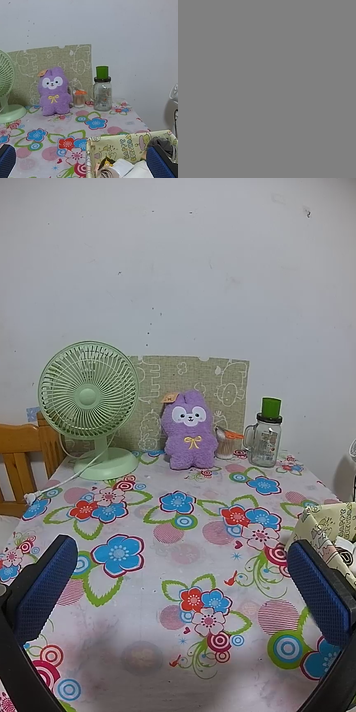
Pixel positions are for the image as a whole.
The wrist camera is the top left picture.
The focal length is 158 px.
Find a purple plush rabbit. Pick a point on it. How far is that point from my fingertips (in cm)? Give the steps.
Where the fingertips would meet: at (81, 144), depth ≈ 12.9 cm
Purple plush rabbit: at (53, 92), depth ≈ 65.8 cm
Forward = object depth - fingertip depth = 65.8 - 12.9 = 52.9 cm
Right of the fingertips ≈ -11.3 cm
Down from the fingertips ≈ -7.3 cm
Total distance = √(forward² + right² + down²) = √(52.9² + (-11.3)² + (-7.3)²) = 54.6 cm
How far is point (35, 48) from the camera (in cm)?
70.3
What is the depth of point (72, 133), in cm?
52.2
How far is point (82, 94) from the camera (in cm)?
70.1
